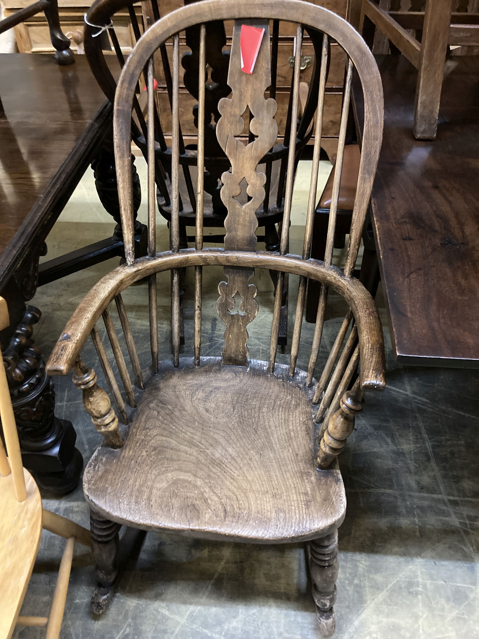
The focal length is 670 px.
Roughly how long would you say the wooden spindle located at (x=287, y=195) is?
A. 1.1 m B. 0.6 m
B.
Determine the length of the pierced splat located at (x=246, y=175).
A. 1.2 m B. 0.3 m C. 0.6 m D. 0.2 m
C.
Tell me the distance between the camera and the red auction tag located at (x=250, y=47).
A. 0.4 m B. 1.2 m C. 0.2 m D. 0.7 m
B.
